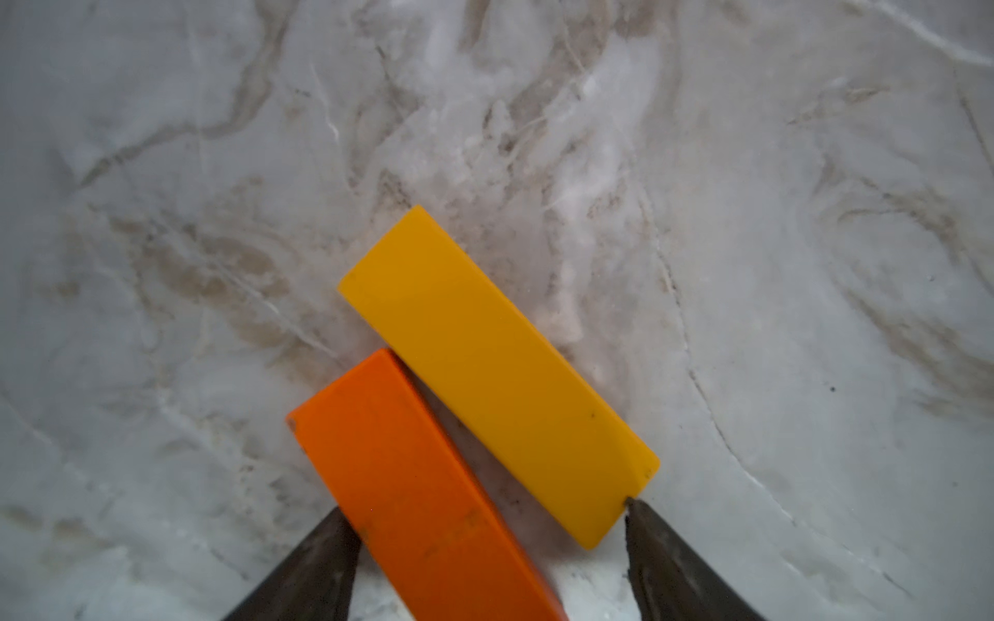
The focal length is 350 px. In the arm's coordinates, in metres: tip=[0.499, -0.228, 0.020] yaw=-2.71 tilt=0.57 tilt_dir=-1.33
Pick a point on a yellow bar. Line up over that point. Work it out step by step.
Yellow bar: at (485, 366)
Where the gripper would land: (491, 520)
Offset right in the picture: about -0.004 m
Offset up in the picture: about 0.040 m
Picture right, in the arm's axes = (cos(yaw), sin(yaw)) = (cos(-2.71), sin(-2.71)) = (-0.908, -0.418)
Picture up, in the arm's axes = (-sin(yaw), cos(yaw)) = (0.418, -0.908)
Move = offset right * picture right + offset up * picture up = -0.004 * (-0.908, -0.418) + 0.040 * (0.418, -0.908) = (0.020, -0.035) m
Target = tip + move = (0.499, -0.228) + (0.020, -0.035) = (0.519, -0.263) m
Distance to move = sqrt(0.020^2 + (-0.035)^2) = 0.040 m
Lined up before moving (within 0.02 m)? 0.040 >= 0.02, so no
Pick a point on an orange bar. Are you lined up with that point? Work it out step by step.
Orange bar: at (410, 485)
Where the gripper would land: (491, 520)
Offset right in the picture: about -0.021 m
Offset up in the picture: about 0.014 m
Picture right, in the arm's axes = (cos(yaw), sin(yaw)) = (cos(-2.71), sin(-2.71)) = (-0.908, -0.418)
Picture up, in the arm's axes = (-sin(yaw), cos(yaw)) = (0.418, -0.908)
Move = offset right * picture right + offset up * picture up = -0.021 * (-0.908, -0.418) + 0.014 * (0.418, -0.908) = (0.025, -0.004) m
Target = tip + move = (0.499, -0.228) + (0.025, -0.004) = (0.524, -0.232) m
Distance to move = sqrt(0.025^2 + (-0.004)^2) = 0.025 m
Lined up (within 0.02 m)? 0.025 >= 0.02, so no
